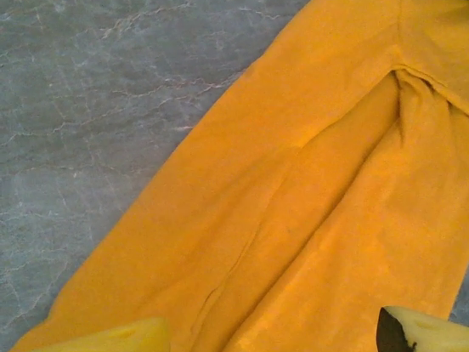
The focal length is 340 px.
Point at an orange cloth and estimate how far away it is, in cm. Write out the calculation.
Location: (324, 199)
Edges: (200, 122), (433, 314)
Apparent span = sqrt((433 - 200)^2 + (314 - 122)^2) = 302 px
Real span ≈ 24.0 cm
Distance = focal length * real span / apparent span = 340 * 24.0 / 302 = 27.0 cm
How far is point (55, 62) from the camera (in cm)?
22.1
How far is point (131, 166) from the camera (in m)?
0.23
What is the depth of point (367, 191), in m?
0.27
